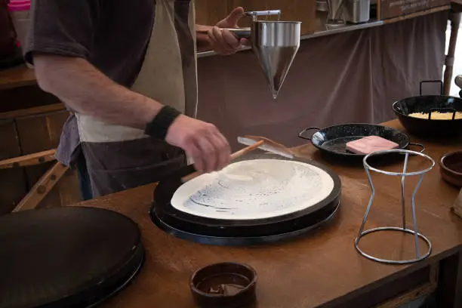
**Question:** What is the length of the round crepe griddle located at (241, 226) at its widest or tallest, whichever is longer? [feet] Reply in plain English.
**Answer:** At its longest, the round crepe griddle located at (241, 226) measures roughly 1.3 feet.

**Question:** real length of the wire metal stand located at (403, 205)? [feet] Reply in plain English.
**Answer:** Lengthwise, the wire metal stand located at (403, 205) comes in at around 0.8 feet.

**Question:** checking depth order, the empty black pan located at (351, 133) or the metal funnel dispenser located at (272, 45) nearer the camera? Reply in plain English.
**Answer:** Between the empty black pan located at (351, 133) and the metal funnel dispenser located at (272, 45), the one more in the foreground is the metal funnel dispenser.

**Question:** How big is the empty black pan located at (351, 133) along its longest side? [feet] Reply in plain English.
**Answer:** Tip to tip, the empty black pan located at (351, 133) measures about 1.1 feet.

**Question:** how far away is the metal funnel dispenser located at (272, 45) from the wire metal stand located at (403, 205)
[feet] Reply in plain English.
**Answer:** Measured point to point, the wire metal stand located at (403, 205) and the metal funnel dispenser located at (272, 45) are 1.6 feet apart.

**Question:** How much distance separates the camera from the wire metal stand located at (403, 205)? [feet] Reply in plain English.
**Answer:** As far as I can tell, the wire metal stand located at (403, 205) is 5.6 feet from the camera.

